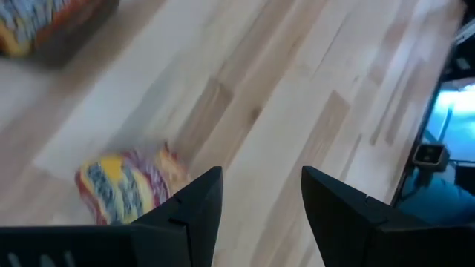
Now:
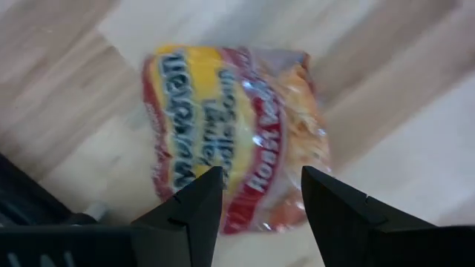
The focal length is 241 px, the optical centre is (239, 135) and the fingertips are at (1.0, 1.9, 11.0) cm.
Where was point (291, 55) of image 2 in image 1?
[158, 144]
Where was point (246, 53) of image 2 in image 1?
[133, 151]
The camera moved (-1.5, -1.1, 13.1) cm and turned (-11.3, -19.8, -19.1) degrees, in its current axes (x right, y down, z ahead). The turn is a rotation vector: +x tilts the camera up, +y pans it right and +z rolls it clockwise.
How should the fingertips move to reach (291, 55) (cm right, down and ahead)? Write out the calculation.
Same point in image 1: (158, 144)
Lens distortion: small
Without the rotation = (158, 144) rotated by (11.3, 19.8, 19.1) degrees = (252, 85)
Parallax in x = 252 − 291 = -39 px
Pixels from centre = 252 − 239 = 13 px
Depth = (focal length × move right − pixels from centre × move ahead) ÷ parallax = (241 × (-1.5) − 13 × 13.1) ÷ (-39) = (-361.5 − 170.3) ÷ (-39) = -531.8 ÷ (-39) = 13.6 cm
Right of the camera = (x − centre x) × depth ÷ focal length = (291 − 239) × 13.6 ÷ 241 = 2.9 cm
Down from the camera = (y − centre y) × depth ÷ focal length = (55 − 135) × 13.6 ÷ 241 = -4.5 cm
Offset = (right, down, depth) − fingertips = (2.9, -4.5, 13.6) − (1.0, 1.9, 11.0) = (1.9, -6.4, 2.6) cm
Between the fingers? no
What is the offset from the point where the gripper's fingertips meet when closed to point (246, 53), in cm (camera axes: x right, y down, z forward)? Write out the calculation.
Same point in image 1: (133, 151)
Lens distortion: small
Without the rotation = (133, 151) rotated by (11.3, 19.8, 19.1) degrees = (228, 84)
Parallax in y = 84 − 53 = 31 px
Pixels from centre = 84 − 135 = -51 px
Depth = (focal length × move down − pixels from centre × move ahead) ÷ parallax = (241 × (-1.1) − (-51) × 13.1) ÷ 31 = (-265.1 − (-668.1)) ÷ 31 = 403 ÷ 31 = 13.0 cm
Right of the camera = (x − centre x) × depth ÷ focal length = (246 − 239) × 13.0 ÷ 241 = 0.4 cm
Down from the camera = (y − centre y) × depth ÷ focal length = (53 − 135) × 13.0 ÷ 241 = -4.4 cm
Offset = (right, down, depth) − fingertips = (0.4, -4.4, 13.0) − (1.0, 1.9, 11.0) = (-0.6, -6.3, 2.0) cm
Between the fingers? no
